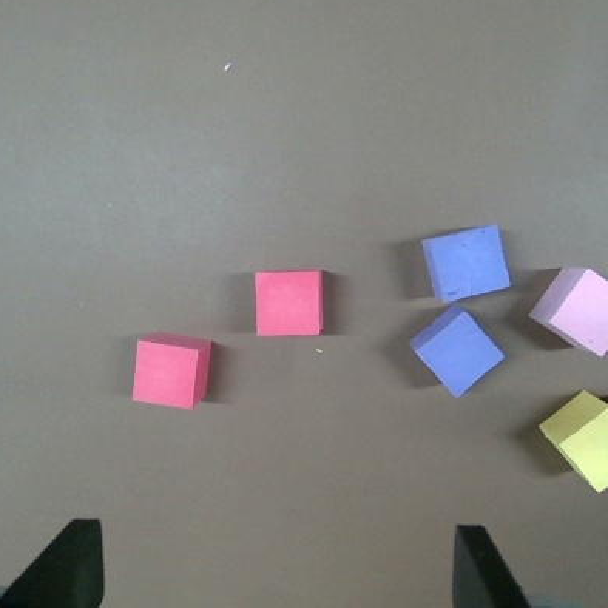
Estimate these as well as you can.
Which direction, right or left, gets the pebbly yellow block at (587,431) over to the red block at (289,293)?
left
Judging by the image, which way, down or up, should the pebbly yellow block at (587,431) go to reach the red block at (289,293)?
up
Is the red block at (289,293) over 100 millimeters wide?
no
